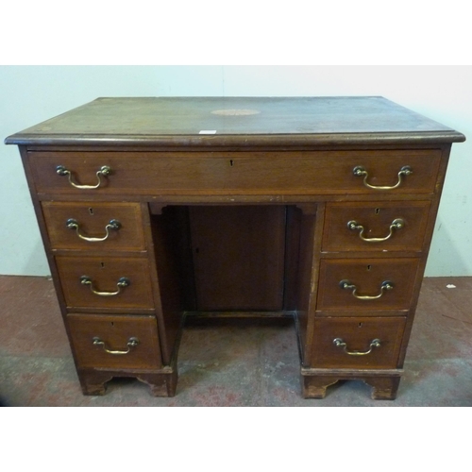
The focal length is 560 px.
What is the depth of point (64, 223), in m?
1.305
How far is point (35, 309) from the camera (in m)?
1.931
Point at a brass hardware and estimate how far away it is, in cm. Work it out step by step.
Location: (379, 187)
Opposite edges: (354, 175), (411, 174)
Apparent size = √((411 - 354)² + (175 - 174)²) = 57 px
True size ≈ 12.5 cm
Depth = focal length × true size / apparent size = 560 × 12.5 / 57 = 122.8 cm
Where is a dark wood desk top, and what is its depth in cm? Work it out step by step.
Location: (236, 123)
Opposite edges: (6, 142), (459, 134)
Apparent size = √((459 - 6)² + (142 - 134)²) = 453 px
True size ≈ 107.2 cm
Depth = focal length × true size / apparent size = 560 × 107.2 / 453 = 132.5 cm
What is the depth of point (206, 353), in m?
1.708
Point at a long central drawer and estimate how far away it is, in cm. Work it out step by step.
Location: (235, 172)
Opposite edges: (34, 172), (436, 172)
Apparent size = 436 - 34 = 402 px
True size ≈ 90.0 cm
Depth = focal length × true size / apparent size = 560 × 90.0 / 402 = 125.4 cm
